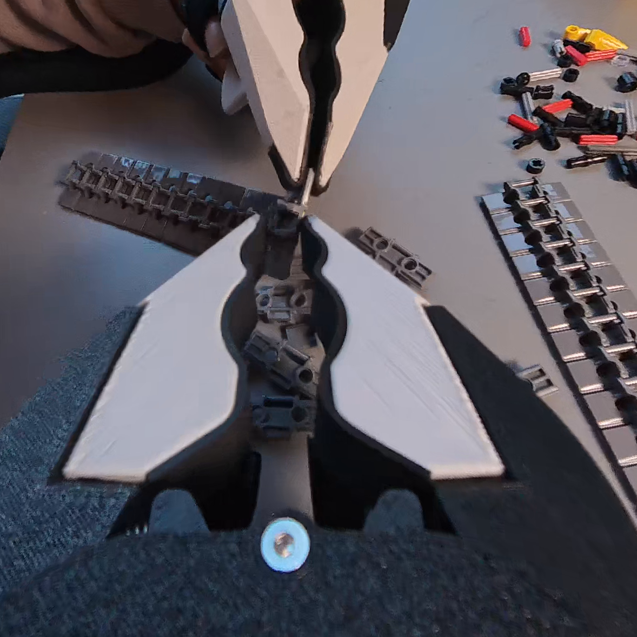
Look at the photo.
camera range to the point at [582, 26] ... 26 centimeters.
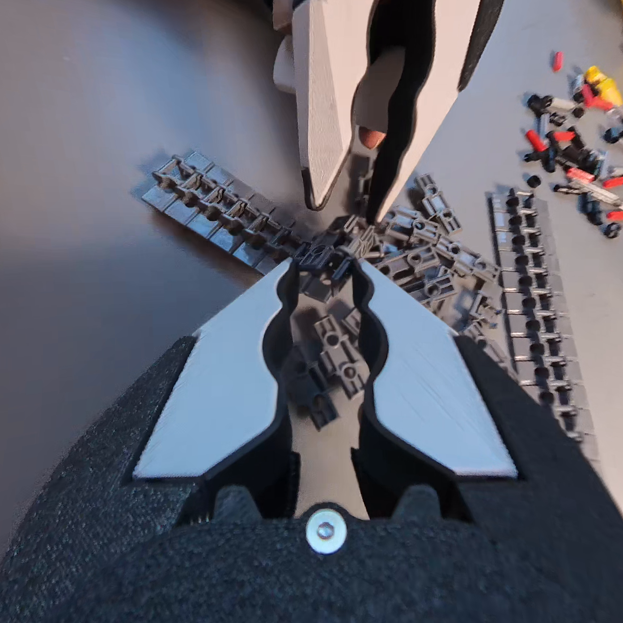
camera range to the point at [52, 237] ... 16 centimeters.
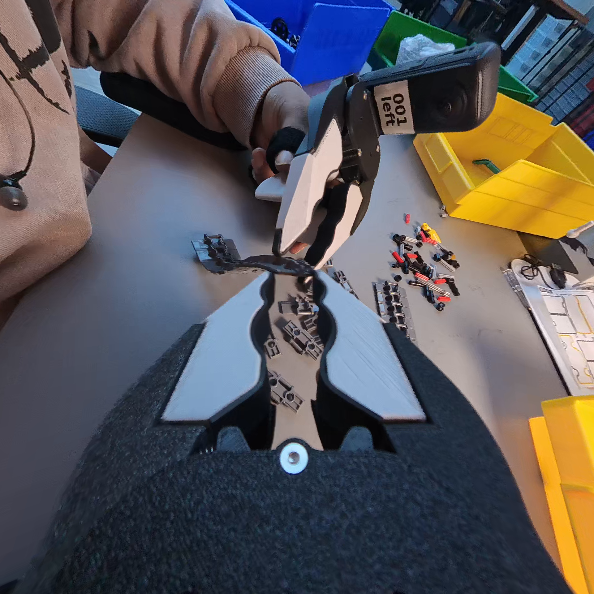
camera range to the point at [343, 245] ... 28 centimeters.
